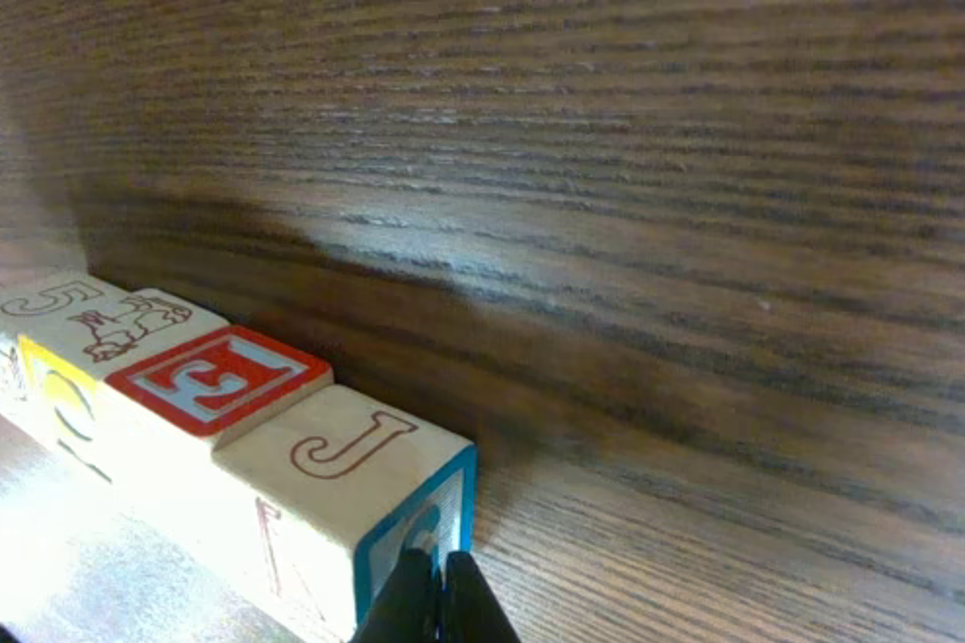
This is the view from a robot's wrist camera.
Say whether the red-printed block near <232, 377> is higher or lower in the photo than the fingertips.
higher
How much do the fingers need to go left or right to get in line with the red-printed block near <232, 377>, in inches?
1.4 to the left
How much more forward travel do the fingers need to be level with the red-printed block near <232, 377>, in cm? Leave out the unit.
2.9
